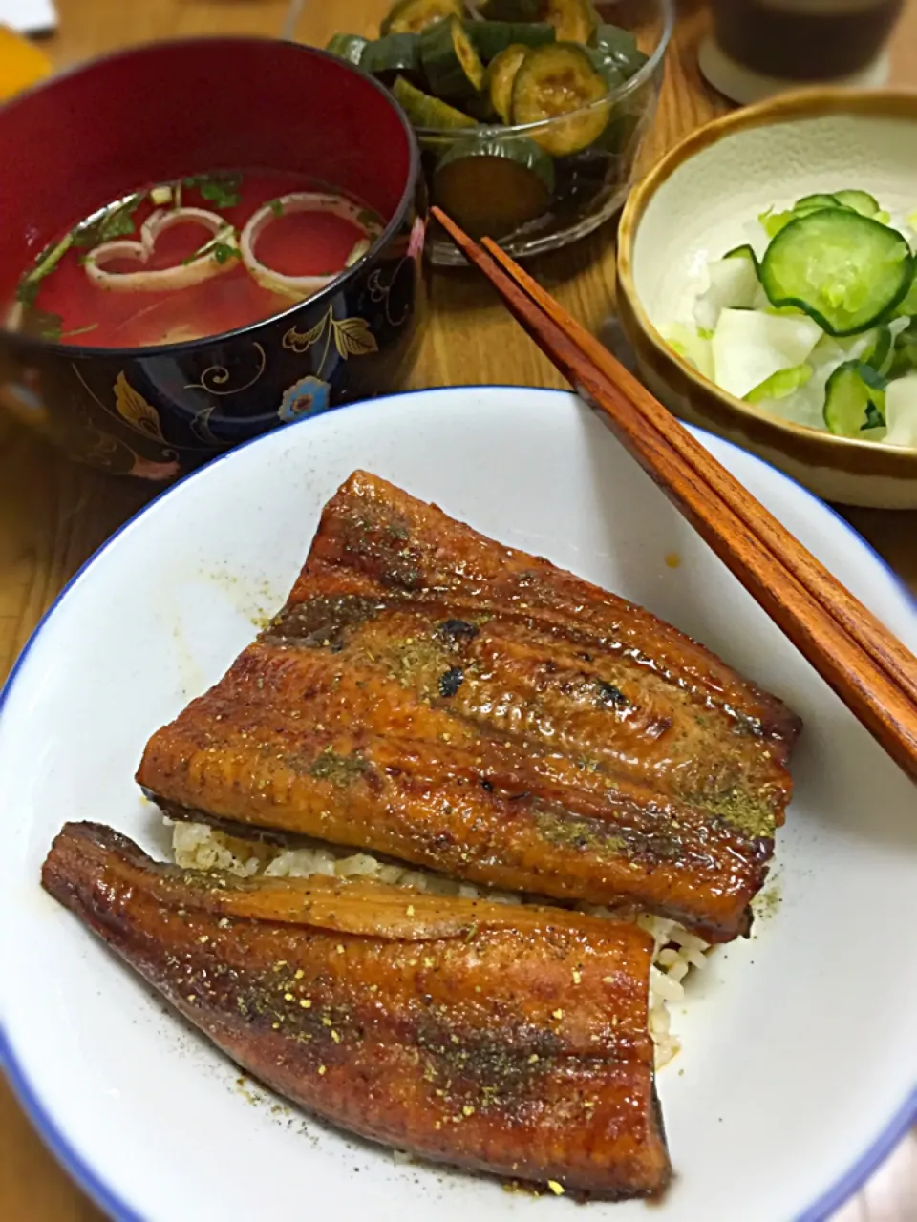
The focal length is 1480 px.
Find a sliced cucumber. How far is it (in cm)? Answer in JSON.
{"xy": [494, 183], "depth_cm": 42.6}
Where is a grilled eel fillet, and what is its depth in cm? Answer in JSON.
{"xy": [489, 726], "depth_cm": 30.8}
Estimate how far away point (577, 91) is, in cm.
44.1
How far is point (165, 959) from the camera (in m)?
0.291
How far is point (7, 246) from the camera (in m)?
0.415
